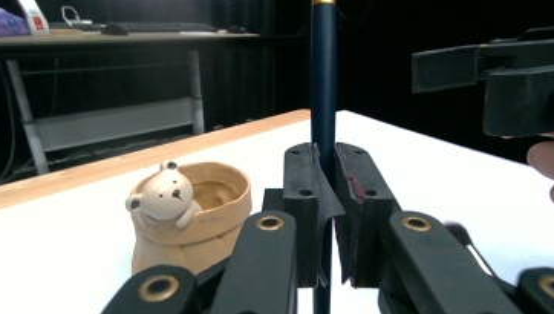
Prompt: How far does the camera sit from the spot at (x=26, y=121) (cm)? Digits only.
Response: 137.1

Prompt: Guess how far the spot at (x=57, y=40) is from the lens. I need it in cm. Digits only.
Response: 93.3

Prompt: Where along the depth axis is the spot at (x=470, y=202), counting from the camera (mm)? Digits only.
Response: 355

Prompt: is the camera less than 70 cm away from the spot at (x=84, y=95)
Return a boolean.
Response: False

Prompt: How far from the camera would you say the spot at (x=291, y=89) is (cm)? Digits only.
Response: 156.4

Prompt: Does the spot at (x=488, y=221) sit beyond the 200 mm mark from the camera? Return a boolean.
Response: True

